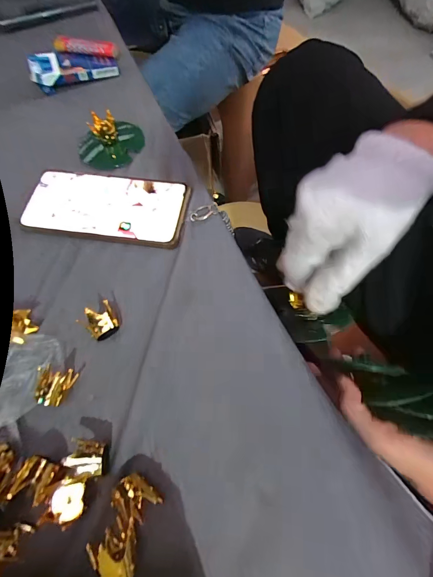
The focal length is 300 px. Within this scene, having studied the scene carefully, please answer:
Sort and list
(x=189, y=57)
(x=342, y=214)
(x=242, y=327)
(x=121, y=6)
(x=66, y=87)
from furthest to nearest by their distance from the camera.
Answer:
(x=121, y=6)
(x=189, y=57)
(x=66, y=87)
(x=242, y=327)
(x=342, y=214)

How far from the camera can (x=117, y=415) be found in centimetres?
23.1

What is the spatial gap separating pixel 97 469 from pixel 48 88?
452 millimetres

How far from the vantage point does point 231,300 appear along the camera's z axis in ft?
0.857

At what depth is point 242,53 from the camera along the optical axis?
0.685 m

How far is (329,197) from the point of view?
230mm

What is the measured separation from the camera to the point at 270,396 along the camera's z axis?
234 mm

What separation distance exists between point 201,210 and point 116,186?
94 millimetres

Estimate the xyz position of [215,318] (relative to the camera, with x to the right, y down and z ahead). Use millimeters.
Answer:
(-1, 25, 254)

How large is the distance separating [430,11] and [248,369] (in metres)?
2.382

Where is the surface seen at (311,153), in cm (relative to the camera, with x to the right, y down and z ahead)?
(14.9, -21.3, 47.8)

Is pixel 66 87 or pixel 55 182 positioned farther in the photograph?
pixel 66 87

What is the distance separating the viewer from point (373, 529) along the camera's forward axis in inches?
7.95

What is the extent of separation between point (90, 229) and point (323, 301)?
227 millimetres

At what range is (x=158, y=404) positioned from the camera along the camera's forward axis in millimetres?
231

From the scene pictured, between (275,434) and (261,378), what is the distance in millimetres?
41

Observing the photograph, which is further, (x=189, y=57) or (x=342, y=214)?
(x=189, y=57)

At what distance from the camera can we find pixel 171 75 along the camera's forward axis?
639mm

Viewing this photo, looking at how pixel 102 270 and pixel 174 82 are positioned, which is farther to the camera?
pixel 174 82

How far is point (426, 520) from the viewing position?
207mm

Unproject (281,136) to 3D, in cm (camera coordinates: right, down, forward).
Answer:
(9.5, -22.5, 45.0)

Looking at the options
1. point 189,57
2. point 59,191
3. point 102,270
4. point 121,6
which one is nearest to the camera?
point 102,270

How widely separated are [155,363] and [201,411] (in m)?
0.052
